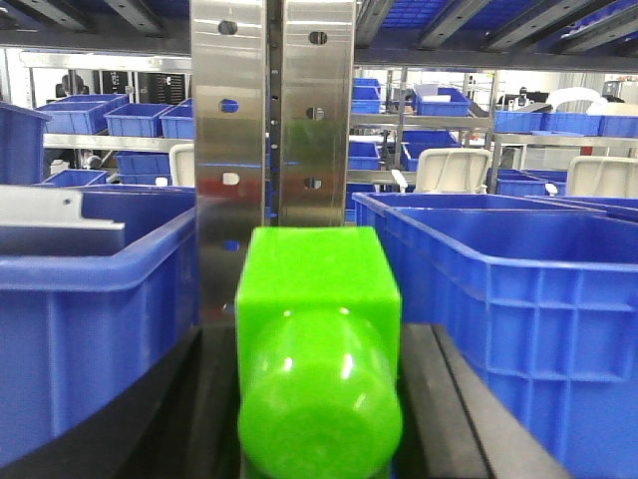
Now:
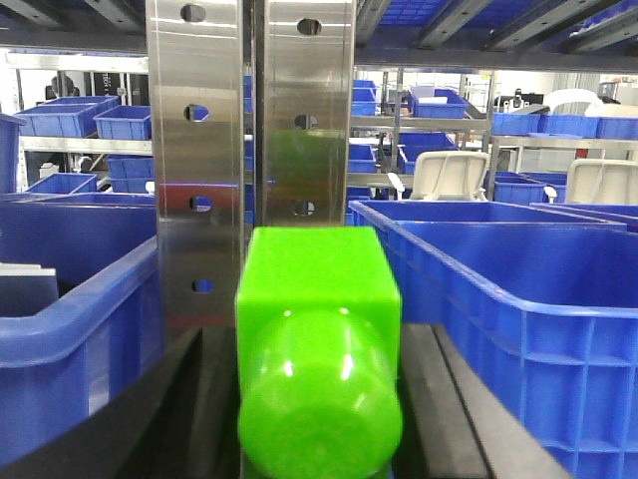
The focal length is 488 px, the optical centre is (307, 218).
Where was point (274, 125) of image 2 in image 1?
[289, 116]
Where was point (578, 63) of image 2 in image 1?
[569, 63]
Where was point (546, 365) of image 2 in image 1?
[507, 309]
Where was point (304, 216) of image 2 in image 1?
[312, 190]
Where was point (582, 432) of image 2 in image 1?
[537, 364]
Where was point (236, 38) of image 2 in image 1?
[261, 46]
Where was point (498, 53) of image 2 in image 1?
[494, 54]
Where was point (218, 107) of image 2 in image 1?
[246, 101]
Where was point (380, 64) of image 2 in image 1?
[382, 64]
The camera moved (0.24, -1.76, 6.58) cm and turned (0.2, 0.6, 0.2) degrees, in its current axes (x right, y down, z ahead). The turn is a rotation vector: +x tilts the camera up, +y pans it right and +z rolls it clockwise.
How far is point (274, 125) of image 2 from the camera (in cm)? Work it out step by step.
In image 1: (289, 116)
Lens distortion: small
With the camera's turn undone = (289, 116) rotated by (-0.2, -0.6, -0.2) degrees = (284, 118)
Disparity in x = 284 - 274 = 10 px
Pixels from centre = 284 - 307 = -23 px
Depth = (focal length · move right - pixels from centre · move ahead) / disparity = (488 · 0.24 - (-23) · 6.58) / 10 = (117.12 - (-151.34)) / 10 = 268.46 / 10 = 26.8 cm
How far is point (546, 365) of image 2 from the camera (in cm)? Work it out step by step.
In image 1: (507, 309)
Lens distortion: small
With the camera's turn undone = (507, 309) rotated by (-0.2, -0.6, -0.2) degrees = (502, 310)
Disparity in y = 310 - 365 = -55 px
Pixels from centre = 310 - 218 = 92 px
Depth = (focal length · move down - pixels from centre · move ahead) / disparity = (488 · (-1.76) - 92 · 6.58) / (-55) = (-858.88 - 605.36) / (-55) = -1464.24 / (-55) = 26.6 cm
